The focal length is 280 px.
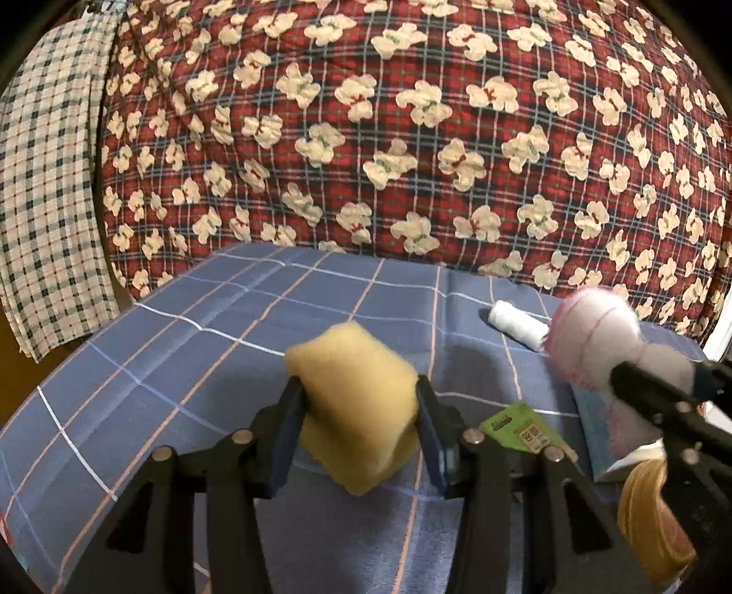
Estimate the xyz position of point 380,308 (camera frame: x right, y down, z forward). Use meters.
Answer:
(0.026, -0.005, 0.322)

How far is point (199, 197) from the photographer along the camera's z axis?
1.596ft

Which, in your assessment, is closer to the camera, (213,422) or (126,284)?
(213,422)

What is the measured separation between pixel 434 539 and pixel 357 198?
16.53 inches

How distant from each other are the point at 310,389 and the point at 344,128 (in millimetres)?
378

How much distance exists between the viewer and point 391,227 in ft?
1.383

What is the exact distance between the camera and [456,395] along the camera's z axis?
0.212m

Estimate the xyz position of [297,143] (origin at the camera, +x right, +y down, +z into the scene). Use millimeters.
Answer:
(-93, -259, 364)

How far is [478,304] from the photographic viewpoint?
0.351 m

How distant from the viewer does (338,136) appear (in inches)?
13.79

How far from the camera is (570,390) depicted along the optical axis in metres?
0.216

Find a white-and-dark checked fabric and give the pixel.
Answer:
(41, 183)

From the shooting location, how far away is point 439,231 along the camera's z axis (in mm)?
404

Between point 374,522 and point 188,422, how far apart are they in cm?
14.4

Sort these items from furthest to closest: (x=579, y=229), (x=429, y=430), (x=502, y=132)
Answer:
1. (x=579, y=229)
2. (x=502, y=132)
3. (x=429, y=430)

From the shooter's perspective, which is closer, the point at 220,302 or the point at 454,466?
the point at 454,466

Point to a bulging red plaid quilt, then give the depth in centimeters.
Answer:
[411,137], 32.9 centimeters

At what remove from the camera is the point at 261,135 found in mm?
364

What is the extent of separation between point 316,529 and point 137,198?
748mm
